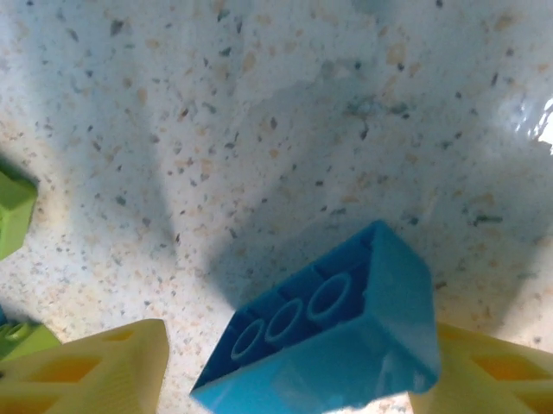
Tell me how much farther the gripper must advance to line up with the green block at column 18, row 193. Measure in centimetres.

3.1 centimetres

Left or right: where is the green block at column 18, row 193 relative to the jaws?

left

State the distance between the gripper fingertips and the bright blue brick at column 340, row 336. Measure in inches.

1.4 inches

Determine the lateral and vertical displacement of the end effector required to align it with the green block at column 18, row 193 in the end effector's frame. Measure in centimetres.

8.6 centimetres to the left and 2.9 centimetres up

